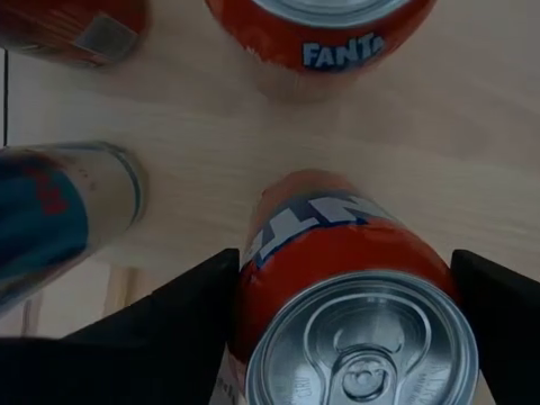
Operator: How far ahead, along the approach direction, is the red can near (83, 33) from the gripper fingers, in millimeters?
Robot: about 61 millimeters
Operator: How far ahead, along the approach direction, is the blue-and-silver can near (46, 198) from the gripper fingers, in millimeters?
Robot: about 17 millimeters
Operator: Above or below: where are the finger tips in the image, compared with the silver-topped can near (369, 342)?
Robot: above
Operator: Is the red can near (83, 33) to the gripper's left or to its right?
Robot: left
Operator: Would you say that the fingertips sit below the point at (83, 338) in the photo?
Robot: nope
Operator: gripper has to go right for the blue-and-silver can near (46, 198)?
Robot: nope
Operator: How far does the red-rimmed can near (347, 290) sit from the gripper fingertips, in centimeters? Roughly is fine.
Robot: about 3 centimeters
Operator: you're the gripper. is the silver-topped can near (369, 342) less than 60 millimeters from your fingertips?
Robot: yep
